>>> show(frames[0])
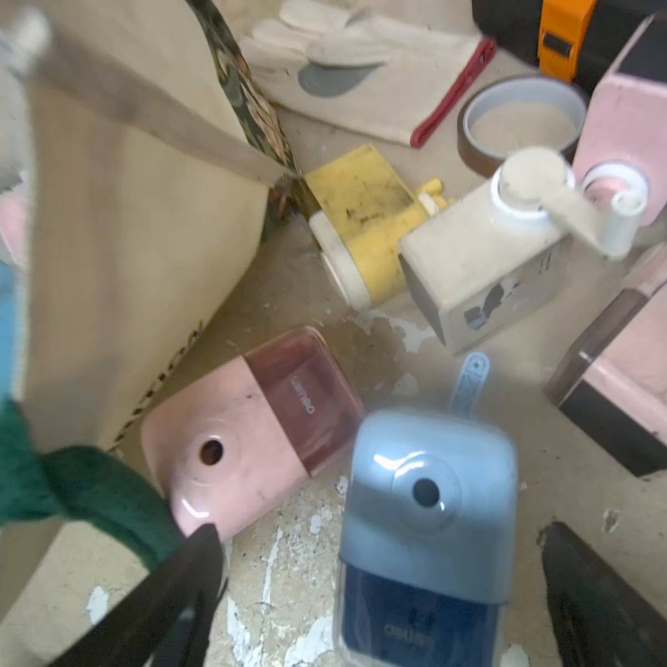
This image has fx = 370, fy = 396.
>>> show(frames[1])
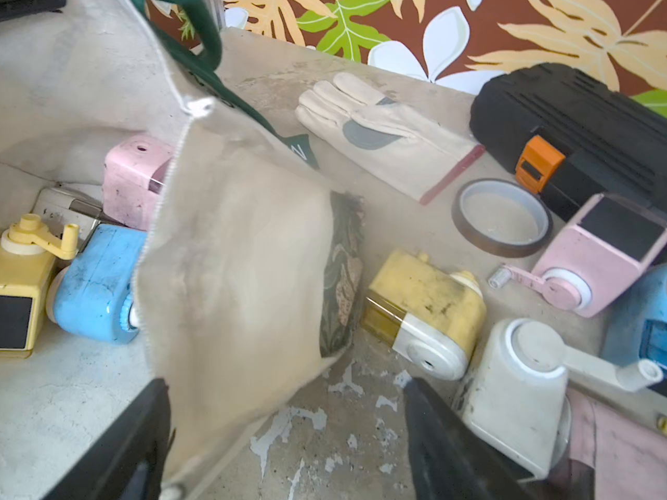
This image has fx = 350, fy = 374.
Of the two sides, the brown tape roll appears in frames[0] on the right.
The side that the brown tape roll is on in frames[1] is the right.
